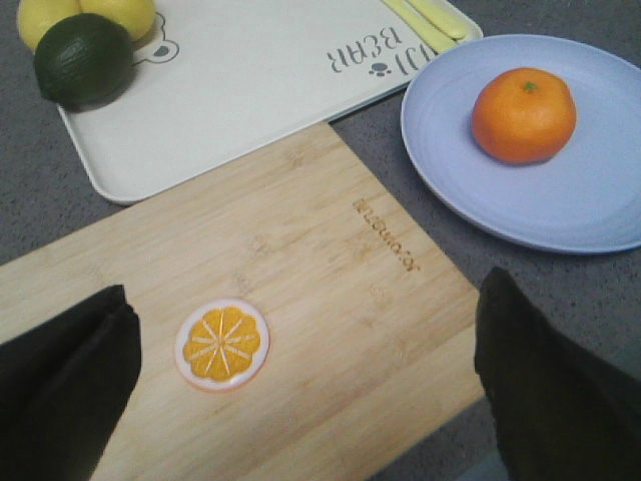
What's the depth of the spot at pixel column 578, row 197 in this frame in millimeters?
374 mm.
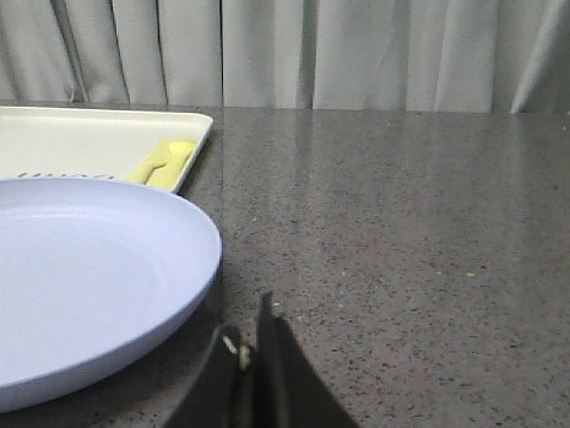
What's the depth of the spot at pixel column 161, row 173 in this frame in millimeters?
487 mm.
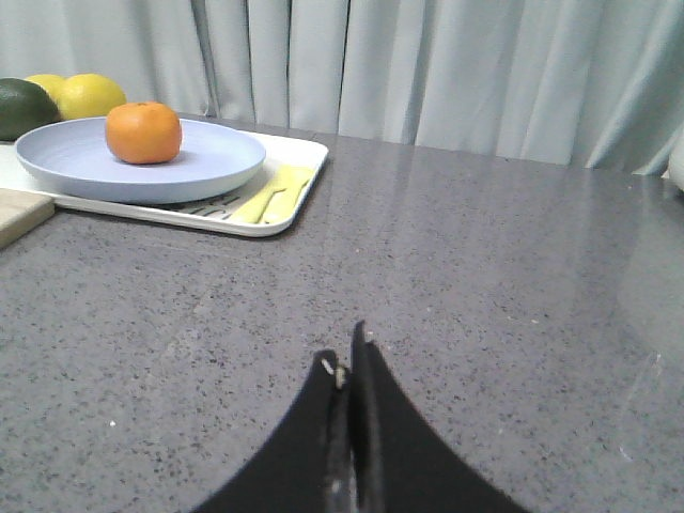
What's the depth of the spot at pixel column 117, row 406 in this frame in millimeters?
258 mm.
